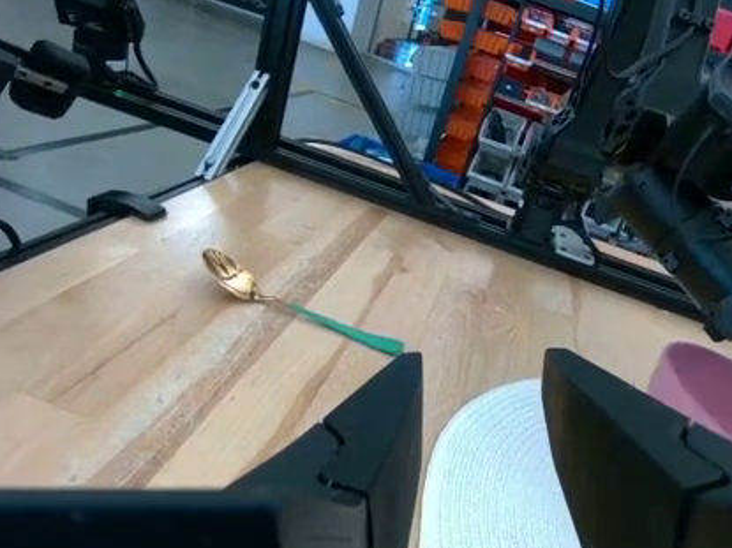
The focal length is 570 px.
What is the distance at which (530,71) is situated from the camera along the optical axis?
2473 millimetres

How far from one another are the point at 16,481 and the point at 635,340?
0.525 m

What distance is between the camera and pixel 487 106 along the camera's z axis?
2558mm

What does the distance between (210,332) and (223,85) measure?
327.5 cm

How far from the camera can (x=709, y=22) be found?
0.403 m

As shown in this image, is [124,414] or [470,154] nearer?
[124,414]

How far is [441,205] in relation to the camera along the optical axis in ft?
2.337

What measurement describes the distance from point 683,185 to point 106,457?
1.247ft

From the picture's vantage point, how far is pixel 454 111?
2631 mm

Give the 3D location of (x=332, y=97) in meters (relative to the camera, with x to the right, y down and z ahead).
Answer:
(-0.208, -1.149, 3.746)

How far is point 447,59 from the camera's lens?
8.522ft

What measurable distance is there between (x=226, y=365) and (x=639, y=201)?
0.990 ft

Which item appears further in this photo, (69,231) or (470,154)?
(470,154)

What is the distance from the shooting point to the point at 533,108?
2.494 meters

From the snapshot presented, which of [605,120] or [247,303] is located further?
[605,120]

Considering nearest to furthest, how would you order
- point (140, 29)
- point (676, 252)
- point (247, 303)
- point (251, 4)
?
point (676, 252), point (247, 303), point (140, 29), point (251, 4)

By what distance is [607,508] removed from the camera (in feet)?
0.240

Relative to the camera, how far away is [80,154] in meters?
2.943

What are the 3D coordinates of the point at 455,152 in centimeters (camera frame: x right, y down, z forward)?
(43.4, -58.1, 268.7)

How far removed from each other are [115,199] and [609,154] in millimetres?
422

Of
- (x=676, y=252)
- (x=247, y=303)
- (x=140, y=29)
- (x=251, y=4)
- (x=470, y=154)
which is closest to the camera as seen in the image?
(x=676, y=252)

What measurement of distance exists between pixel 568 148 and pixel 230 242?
371 millimetres

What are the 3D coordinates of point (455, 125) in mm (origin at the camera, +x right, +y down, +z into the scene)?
(426, -695, 2638)
